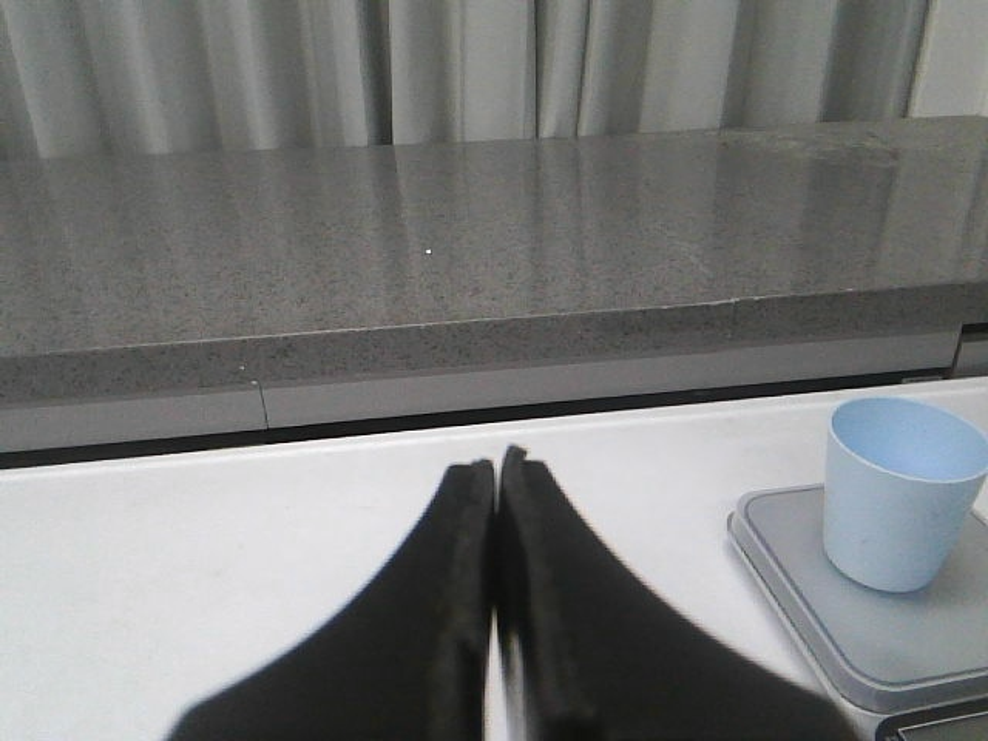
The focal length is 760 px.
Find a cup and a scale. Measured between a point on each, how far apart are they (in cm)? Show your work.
Cup: at (906, 531), depth ~ 36.8 cm
Scale: at (900, 659), depth ~ 36.3 cm
Offset in the image plane ~ 6.0 cm
Depth offset = 36.8 - 36.3 = 0.5 cm
Straight-line distance = sqrt(offset in the image plane**2 + depth offset**2) = sqrt(6.0**2 + 0.5**2) = 6.0 cm
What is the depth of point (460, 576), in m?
0.084
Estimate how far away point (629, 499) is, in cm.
52.5
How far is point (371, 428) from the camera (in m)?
0.603
